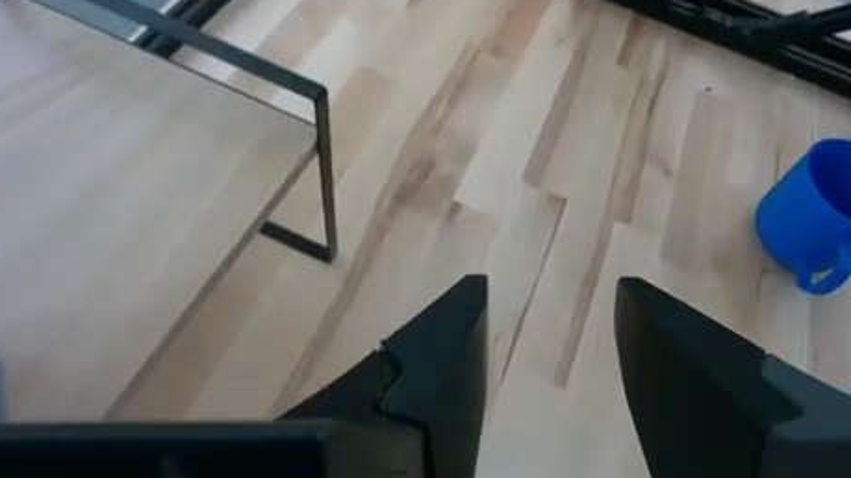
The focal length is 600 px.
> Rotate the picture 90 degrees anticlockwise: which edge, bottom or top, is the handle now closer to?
top
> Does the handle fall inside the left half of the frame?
no
